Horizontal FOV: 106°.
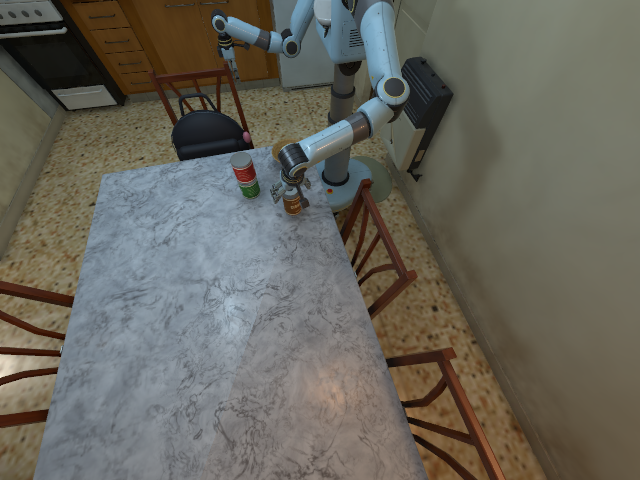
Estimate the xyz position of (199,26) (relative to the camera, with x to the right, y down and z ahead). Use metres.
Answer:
(-1.040, -1.842, 2.083)

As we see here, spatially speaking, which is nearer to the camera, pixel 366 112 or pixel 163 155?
pixel 366 112

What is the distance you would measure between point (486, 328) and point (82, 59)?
3.67 metres

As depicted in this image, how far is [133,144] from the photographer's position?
2216 mm

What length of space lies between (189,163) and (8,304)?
159.9 cm

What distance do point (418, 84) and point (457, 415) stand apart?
5.840 ft

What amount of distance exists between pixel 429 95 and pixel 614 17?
0.67 m

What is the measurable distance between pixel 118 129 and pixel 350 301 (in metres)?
2.84

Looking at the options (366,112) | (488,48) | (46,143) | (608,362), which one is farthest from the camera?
(46,143)

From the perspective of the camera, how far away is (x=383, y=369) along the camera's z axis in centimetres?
68.4

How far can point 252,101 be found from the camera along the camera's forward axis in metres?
2.56

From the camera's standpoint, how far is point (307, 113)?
247.3 cm

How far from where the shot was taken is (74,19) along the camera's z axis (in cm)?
189.6

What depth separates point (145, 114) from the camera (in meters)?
2.43

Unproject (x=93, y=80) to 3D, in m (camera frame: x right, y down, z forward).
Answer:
(-2.071, -1.459, 2.208)

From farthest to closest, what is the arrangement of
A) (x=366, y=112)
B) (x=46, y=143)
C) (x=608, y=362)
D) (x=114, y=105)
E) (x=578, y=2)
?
(x=114, y=105) → (x=46, y=143) → (x=608, y=362) → (x=578, y=2) → (x=366, y=112)

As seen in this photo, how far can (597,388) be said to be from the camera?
865mm

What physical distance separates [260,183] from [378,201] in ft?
3.78

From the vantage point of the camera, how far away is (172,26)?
2045 mm

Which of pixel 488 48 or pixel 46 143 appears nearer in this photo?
pixel 488 48

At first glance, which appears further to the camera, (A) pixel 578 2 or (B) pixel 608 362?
(B) pixel 608 362

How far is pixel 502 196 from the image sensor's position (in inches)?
42.86

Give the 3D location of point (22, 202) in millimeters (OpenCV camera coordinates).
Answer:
(-2275, -287, 1846)
